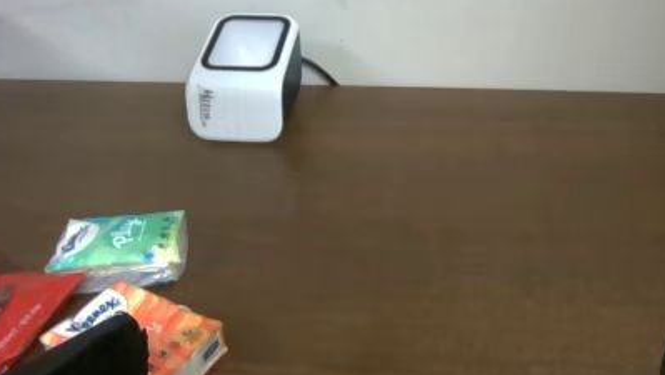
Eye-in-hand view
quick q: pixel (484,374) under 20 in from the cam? Yes
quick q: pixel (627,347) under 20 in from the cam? Yes
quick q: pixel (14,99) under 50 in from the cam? Yes
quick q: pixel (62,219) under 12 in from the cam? No
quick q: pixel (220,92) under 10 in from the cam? No
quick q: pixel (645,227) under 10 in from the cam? No
